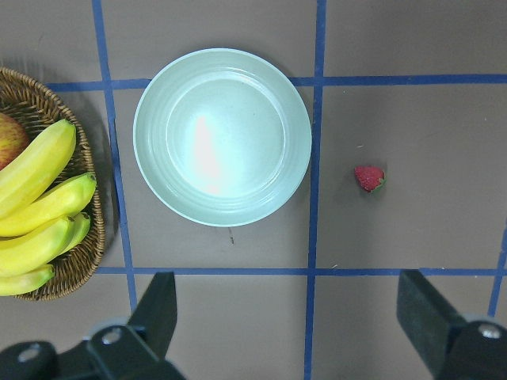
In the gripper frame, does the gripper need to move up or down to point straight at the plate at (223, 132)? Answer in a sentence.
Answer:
In the gripper's frame, the vertical direction toward the plate at (223, 132) is up.
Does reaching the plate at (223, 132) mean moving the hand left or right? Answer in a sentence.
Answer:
Aligning the TCP with the plate at (223, 132) requires a shift to the left.
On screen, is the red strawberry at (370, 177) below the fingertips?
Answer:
Nope.
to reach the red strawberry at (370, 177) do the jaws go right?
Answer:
yep
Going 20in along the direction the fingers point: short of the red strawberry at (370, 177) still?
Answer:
nope
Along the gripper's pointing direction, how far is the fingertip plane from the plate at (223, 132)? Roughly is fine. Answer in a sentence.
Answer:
The gripper's remaining advance to be level with the plate at (223, 132) is 28cm.
